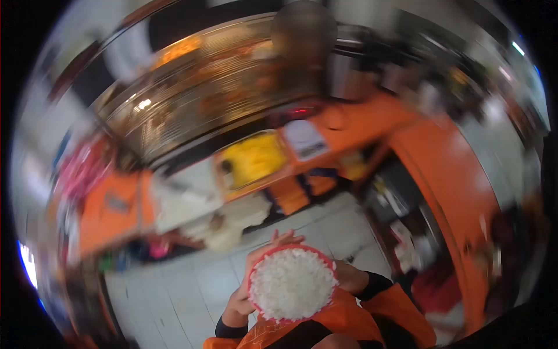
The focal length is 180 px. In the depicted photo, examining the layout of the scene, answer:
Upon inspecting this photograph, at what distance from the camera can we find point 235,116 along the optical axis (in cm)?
71.4

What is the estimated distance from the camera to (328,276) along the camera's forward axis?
0.15m

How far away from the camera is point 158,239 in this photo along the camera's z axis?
3.722 ft

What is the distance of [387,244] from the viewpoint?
118.0 cm

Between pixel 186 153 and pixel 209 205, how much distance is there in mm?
282

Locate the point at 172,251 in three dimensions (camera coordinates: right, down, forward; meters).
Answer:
(-0.930, 0.634, 1.191)

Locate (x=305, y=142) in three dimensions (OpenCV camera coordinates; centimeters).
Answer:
(9.8, -13.8, 74.3)

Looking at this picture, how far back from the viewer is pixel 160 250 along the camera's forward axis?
117.4 centimetres

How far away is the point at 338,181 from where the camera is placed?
1278mm

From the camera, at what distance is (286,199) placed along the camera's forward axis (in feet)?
3.72

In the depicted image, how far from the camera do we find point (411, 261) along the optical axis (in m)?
1.03

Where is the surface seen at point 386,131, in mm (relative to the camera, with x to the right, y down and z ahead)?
(520, -221, 769)

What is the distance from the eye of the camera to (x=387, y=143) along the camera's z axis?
30.72 inches
